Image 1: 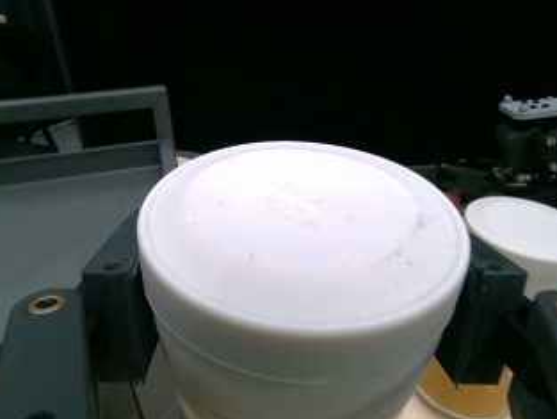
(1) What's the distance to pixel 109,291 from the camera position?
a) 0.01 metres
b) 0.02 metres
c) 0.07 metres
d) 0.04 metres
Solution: c
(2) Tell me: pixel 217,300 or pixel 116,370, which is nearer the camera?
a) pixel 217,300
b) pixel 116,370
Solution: a
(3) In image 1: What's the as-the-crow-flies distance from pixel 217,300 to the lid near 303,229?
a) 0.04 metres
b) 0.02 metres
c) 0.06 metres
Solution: b
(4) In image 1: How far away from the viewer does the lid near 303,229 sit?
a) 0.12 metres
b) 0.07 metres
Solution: b
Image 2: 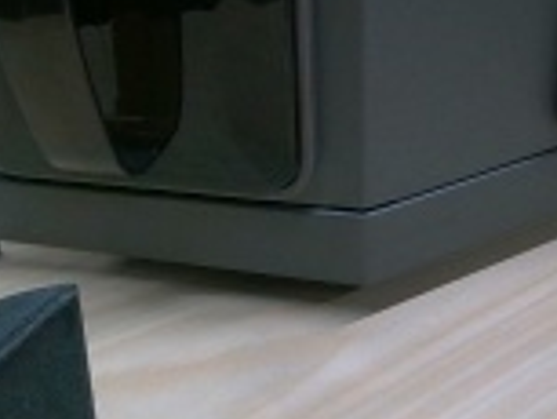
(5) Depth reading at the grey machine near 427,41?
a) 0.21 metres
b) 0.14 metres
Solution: a
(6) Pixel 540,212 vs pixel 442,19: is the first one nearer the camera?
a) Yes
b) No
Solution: b
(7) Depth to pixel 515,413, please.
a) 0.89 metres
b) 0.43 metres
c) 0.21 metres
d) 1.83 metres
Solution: c
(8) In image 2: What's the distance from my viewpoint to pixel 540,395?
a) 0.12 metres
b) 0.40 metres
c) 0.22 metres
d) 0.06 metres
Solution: c
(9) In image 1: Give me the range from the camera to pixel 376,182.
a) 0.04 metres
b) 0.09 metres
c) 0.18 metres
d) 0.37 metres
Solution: b
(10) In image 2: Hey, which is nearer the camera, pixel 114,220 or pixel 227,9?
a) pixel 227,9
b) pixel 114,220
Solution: a
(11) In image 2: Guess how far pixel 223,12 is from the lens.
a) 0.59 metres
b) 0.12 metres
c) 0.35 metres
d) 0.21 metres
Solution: d
